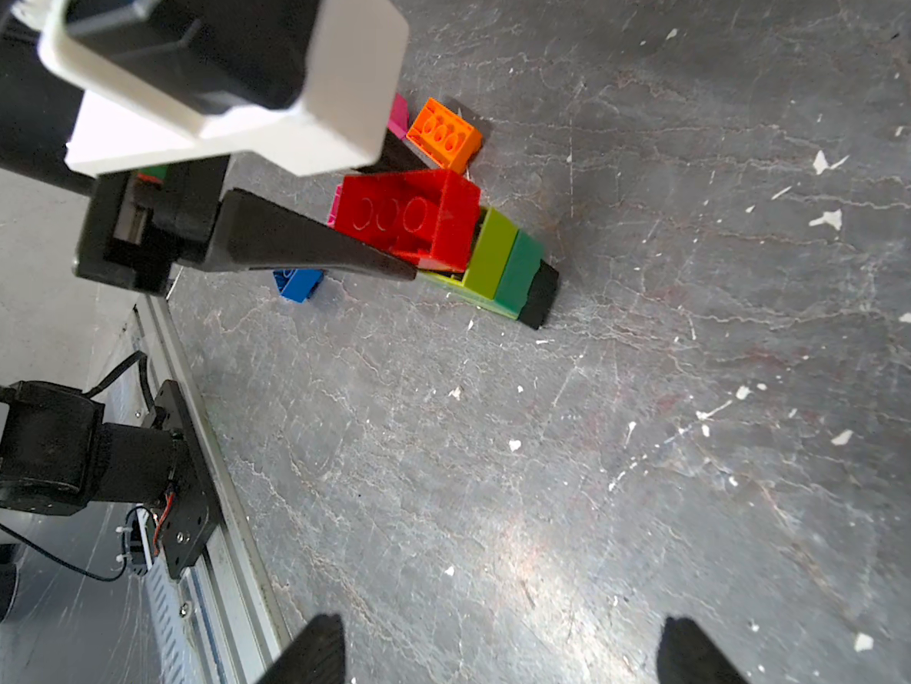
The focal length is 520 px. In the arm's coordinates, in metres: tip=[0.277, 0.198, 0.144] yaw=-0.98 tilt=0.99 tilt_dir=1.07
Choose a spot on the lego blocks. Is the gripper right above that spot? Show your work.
Lego blocks: at (513, 267)
Spot straight below the gripper: (714, 601)
Gap right in the picture: about -0.057 m
Gap up in the picture: about 0.127 m
Picture right, in the arm's axes = (cos(yaw), sin(yaw)) = (cos(-0.98), sin(-0.98)) = (0.557, -0.830)
Picture up, in the arm's axes = (-sin(yaw), cos(yaw)) = (0.830, 0.557)
Move = gap right * picture right + gap up * picture up = -0.057 * (0.557, -0.830) + 0.127 * (0.830, 0.557) = (0.074, 0.118) m
New position = tip + move = (0.277, 0.198) + (0.074, 0.118) = (0.351, 0.316) m
Distance to move = sqrt(0.074^2 + 0.118^2) = 0.139 m
Lined up (within 0.02 m)? 0.139 >= 0.02, so no
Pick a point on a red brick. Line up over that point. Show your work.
Red brick: at (413, 215)
Spot straight below the gripper: (714, 601)
Gap right in the picture: about -0.066 m
Gap up in the picture: about 0.126 m
Picture right, in the arm's axes = (cos(yaw), sin(yaw)) = (cos(-0.98), sin(-0.98)) = (0.557, -0.830)
Picture up, in the arm's axes = (-sin(yaw), cos(yaw)) = (0.830, 0.557)
Move = gap right * picture right + gap up * picture up = -0.066 * (0.557, -0.830) + 0.126 * (0.830, 0.557) = (0.068, 0.125) m
New position = tip + move = (0.277, 0.198) + (0.068, 0.125) = (0.345, 0.323) m
Distance to move = sqrt(0.068^2 + 0.125^2) = 0.142 m
Lined up to begin with (within 0.02 m)? 0.142 >= 0.02, so no
